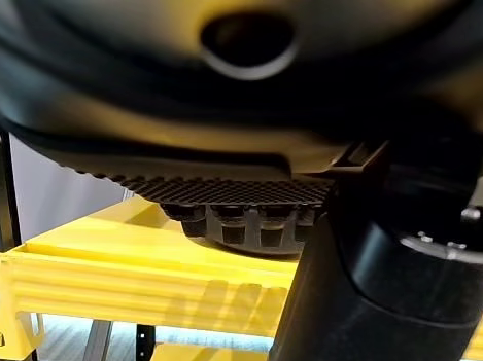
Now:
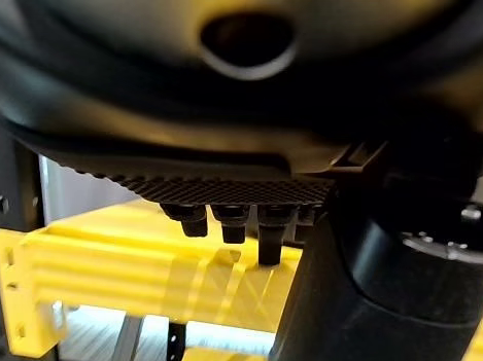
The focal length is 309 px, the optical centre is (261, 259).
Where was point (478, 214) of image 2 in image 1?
on the gripper
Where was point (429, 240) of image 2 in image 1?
on the gripper
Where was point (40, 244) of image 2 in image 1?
[19, 260]
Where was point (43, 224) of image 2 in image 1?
[20, 242]
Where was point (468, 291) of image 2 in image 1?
on the gripper
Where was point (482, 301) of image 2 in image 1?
on the gripper
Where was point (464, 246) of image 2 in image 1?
on the gripper
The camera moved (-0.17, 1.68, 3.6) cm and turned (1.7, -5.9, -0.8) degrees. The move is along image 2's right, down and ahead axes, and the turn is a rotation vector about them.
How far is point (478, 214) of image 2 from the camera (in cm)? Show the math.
In image 1: it moves with the camera, so can't triangulate
Depth: about 5.8 cm
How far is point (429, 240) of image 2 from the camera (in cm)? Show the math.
In image 1: it moves with the camera, so can't triangulate
Depth: about 5.4 cm
